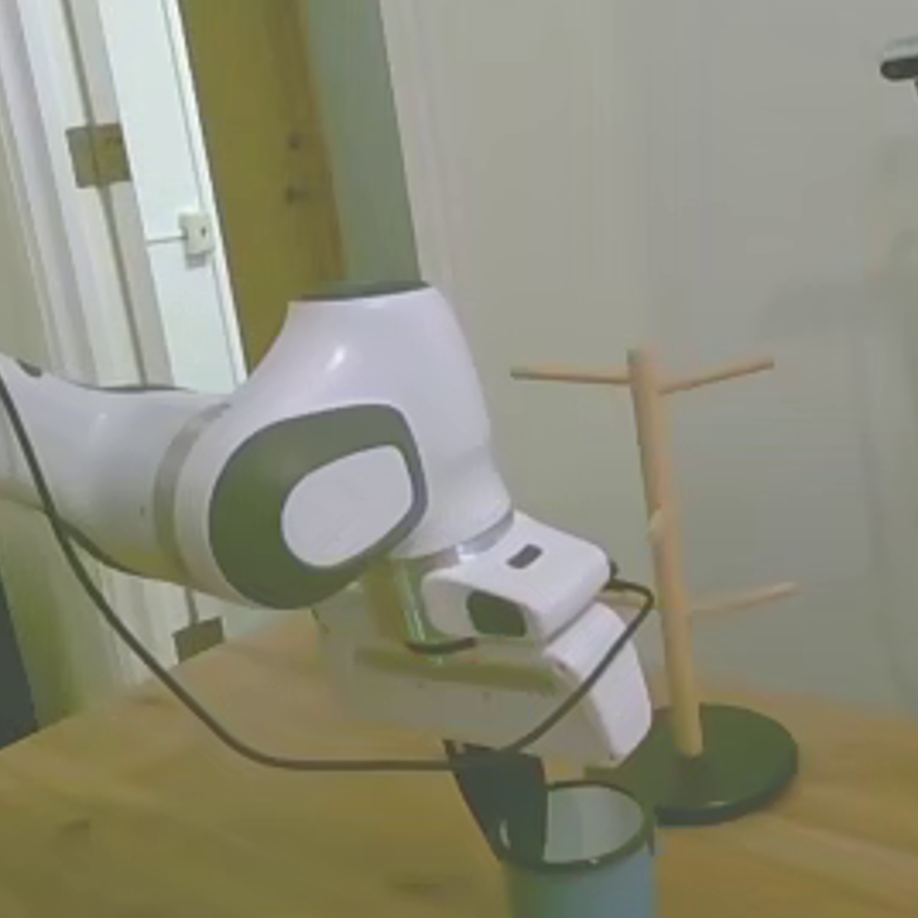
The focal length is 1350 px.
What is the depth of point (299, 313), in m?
0.632
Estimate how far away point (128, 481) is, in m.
0.624
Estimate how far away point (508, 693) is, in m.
0.689
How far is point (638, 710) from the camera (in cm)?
67.1
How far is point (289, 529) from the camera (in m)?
0.578
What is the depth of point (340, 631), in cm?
74.7
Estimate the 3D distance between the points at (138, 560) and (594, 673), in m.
0.224
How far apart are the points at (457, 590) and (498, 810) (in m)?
0.161
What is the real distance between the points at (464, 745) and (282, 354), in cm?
24.9
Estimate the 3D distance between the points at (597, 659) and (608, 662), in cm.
0.7
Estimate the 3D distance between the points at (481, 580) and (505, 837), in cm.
18.1
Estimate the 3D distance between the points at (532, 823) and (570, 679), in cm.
13.5
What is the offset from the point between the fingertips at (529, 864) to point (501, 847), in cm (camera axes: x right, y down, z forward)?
-1.5, -1.3, -1.1
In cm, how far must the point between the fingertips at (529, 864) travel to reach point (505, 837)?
2.8
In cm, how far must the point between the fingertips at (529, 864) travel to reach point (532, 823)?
3.6
